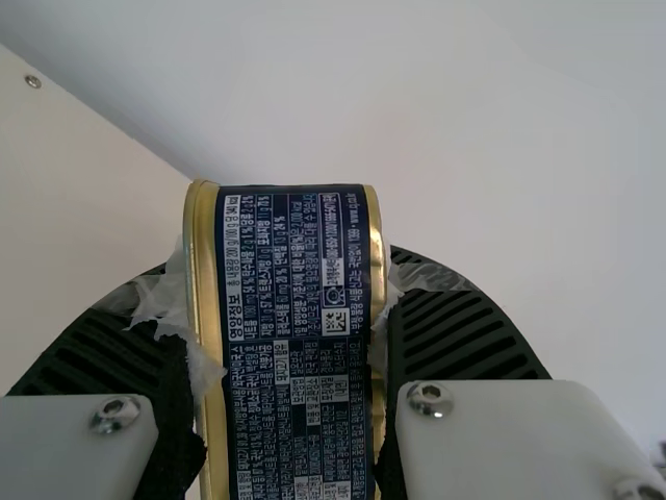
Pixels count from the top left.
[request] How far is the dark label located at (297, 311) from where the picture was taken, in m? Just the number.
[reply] 0.099
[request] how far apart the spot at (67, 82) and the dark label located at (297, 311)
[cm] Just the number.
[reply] 48.9
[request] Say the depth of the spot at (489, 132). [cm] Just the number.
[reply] 54.2
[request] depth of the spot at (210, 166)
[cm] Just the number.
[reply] 55.1
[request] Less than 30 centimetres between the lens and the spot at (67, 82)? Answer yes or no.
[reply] No
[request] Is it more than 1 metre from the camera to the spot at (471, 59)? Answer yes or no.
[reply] No
